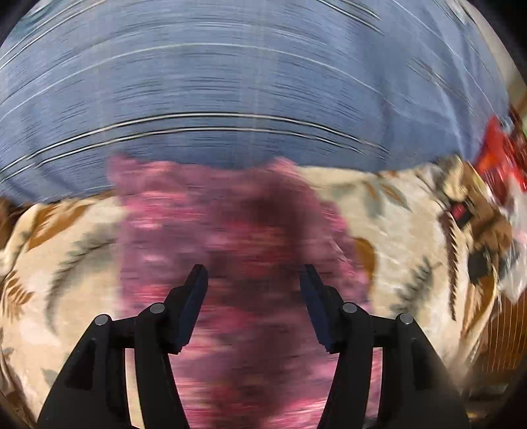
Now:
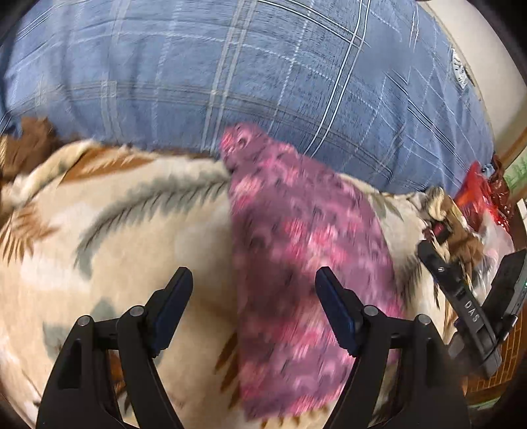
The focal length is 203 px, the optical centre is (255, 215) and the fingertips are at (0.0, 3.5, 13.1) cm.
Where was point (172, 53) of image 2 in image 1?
[52, 107]
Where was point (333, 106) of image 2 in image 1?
[262, 82]
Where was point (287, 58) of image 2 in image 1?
[162, 47]
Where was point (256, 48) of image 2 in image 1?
[122, 55]
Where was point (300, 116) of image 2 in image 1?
[211, 112]
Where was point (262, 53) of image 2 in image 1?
[131, 57]
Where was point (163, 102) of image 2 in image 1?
[67, 156]
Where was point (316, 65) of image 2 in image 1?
[211, 34]
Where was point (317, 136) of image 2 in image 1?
[248, 130]
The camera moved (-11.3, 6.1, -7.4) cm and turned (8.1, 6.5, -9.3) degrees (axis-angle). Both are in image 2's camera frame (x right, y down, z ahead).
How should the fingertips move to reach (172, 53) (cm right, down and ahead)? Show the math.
Same point in image 1: (52, 107)
Lens distortion: too large to triangulate
Depth ≈ 17.6 cm
Right of the camera ≈ -10.3 cm
Down from the camera ≈ -20.2 cm
Offset = (right, down, depth) - fingertips = (-10.3, -20.2, 17.6) - (0.0, 3.5, 13.1) = (-10.3, -23.7, 4.5) cm
Would closing now pinch that exact spot? no
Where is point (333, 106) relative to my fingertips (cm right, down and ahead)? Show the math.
Same point in image 1: (262, 82)
Lens distortion: too large to triangulate
Depth ≈ 25.6 cm
Right of the camera ≈ 11.8 cm
Down from the camera ≈ -16.5 cm
Offset = (right, down, depth) - fingertips = (11.8, -16.5, 25.6) - (0.0, 3.5, 13.1) = (11.8, -20.0, 12.5) cm
Would closing now pinch that exact spot? no
